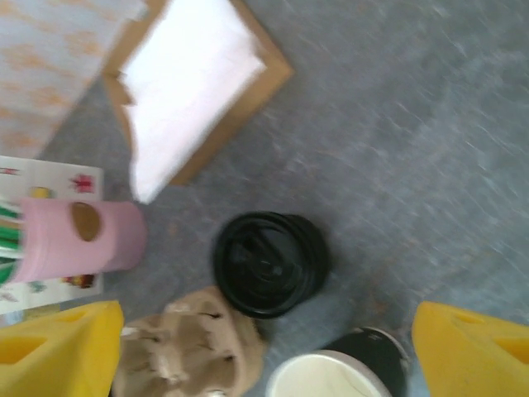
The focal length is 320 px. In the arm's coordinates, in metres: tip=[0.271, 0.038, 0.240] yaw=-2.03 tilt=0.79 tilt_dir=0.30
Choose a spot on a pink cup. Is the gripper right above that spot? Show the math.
Pink cup: pixel (55, 251)
Going straight down, the gripper lands at: (417, 255)
Offset right in the picture: about -0.369 m
Offset up in the picture: about -0.007 m
Picture right, in the arm's axes = (cos(yaw), sin(yaw)) = (cos(-2.03), sin(-2.03)) = (-0.443, -0.896)
Picture up, in the arm's axes = (-sin(yaw), cos(yaw)) = (0.896, -0.443)
Move = offset right * picture right + offset up * picture up = -0.369 * (-0.443, -0.896) + (-0.007) * (0.896, -0.443) = (0.157, 0.334) m
Target = tip + move = (0.271, 0.038) + (0.157, 0.334) = (0.428, 0.372) m
Distance to move = sqrt(0.157^2 + 0.334^2) = 0.369 m
Lined up (within 0.02 m)? 0.369 >= 0.02, so no
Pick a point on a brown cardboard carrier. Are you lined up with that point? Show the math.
Brown cardboard carrier: pixel (278, 72)
Going straight down, the gripper lands at: (417, 255)
Offset right in the picture: about -0.124 m
Offset up in the picture: about 0.186 m
Picture right, in the arm's axes = (cos(yaw), sin(yaw)) = (cos(-2.03), sin(-2.03)) = (-0.443, -0.896)
Picture up, in the arm's axes = (-sin(yaw), cos(yaw)) = (0.896, -0.443)
Move = offset right * picture right + offset up * picture up = -0.124 * (-0.443, -0.896) + 0.186 * (0.896, -0.443) = (0.222, 0.029) m
Target = tip + move = (0.271, 0.038) + (0.222, 0.029) = (0.493, 0.067) m
Distance to move = sqrt(0.222^2 + 0.029^2) = 0.224 m
Lined up (within 0.02 m)? 0.224 >= 0.02, so no
